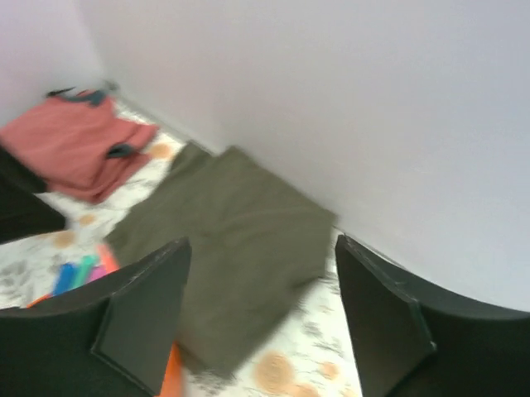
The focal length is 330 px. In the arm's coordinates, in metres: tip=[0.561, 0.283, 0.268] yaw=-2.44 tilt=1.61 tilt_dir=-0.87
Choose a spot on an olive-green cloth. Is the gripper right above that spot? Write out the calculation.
Olive-green cloth: pixel (258, 235)
Spot straight below the gripper: (262, 379)
Offset right in the picture ≈ -0.006 m
Offset up in the picture ≈ 0.153 m
Picture right, in the arm's axes = (cos(yaw), sin(yaw)) = (cos(-2.44), sin(-2.44)) = (-0.764, -0.645)
Picture up, in the arm's axes = (-sin(yaw), cos(yaw)) = (0.645, -0.764)
Move = offset right × picture right + offset up × picture up = -0.006 × (-0.764, -0.645) + 0.153 × (0.645, -0.764) = (0.103, -0.113) m
Goal = tip + move = (0.561, 0.283) + (0.103, -0.113) = (0.664, 0.170) m
Length of the move = √(0.103² + (-0.113)²) = 0.153 m
Lined up (within 0.02 m)? 0.153 ≥ 0.02, so no
